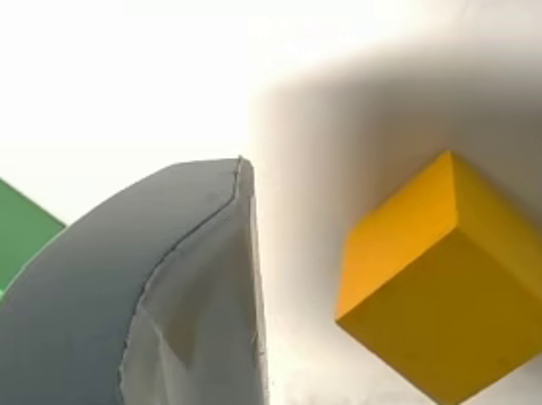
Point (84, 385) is 136 millimetres above the table.
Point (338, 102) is 0 millimetres above the table.
